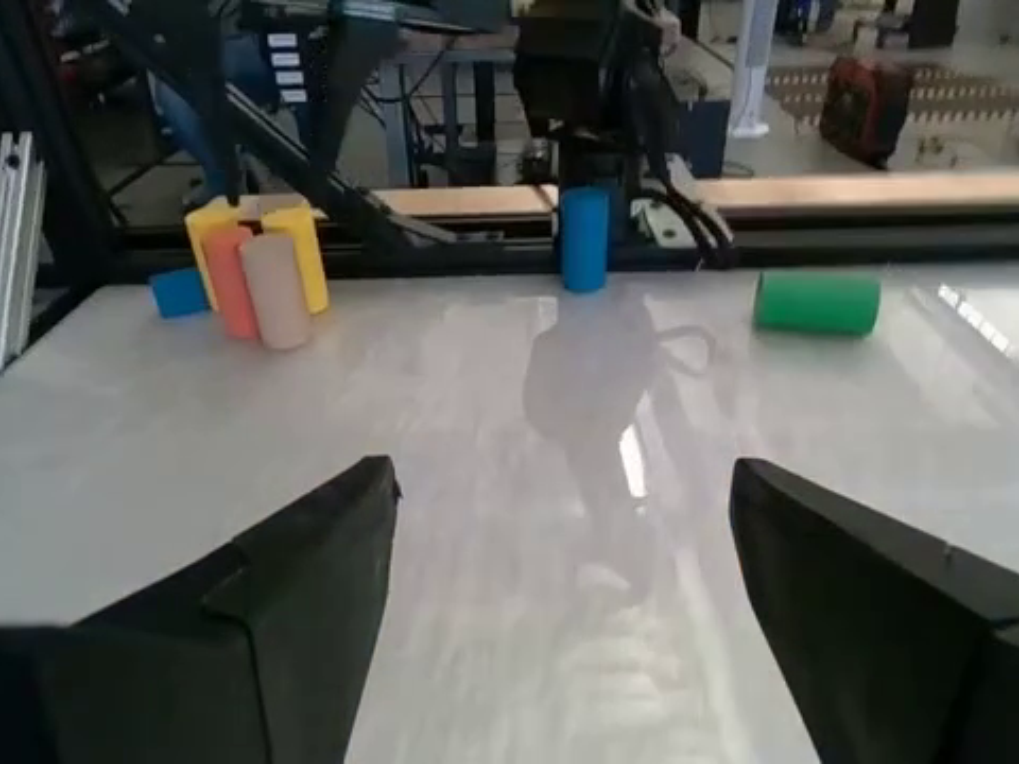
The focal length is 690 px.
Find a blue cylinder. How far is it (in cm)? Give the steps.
Location: (584, 202)
Opposite edges: (581, 292), (585, 188)
Size in pixels = sqrt((585 - 581)^2 + (292 - 188)^2) = 104 px
True size: about 6.5 cm
Distance = focal length * true size / size in pixels = 690 * 6.5 / 104 = 43.1 cm
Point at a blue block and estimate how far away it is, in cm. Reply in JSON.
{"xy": [179, 285], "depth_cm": 43.3}
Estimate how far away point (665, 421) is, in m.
0.330
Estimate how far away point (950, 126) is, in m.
3.347
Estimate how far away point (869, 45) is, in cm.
432.4
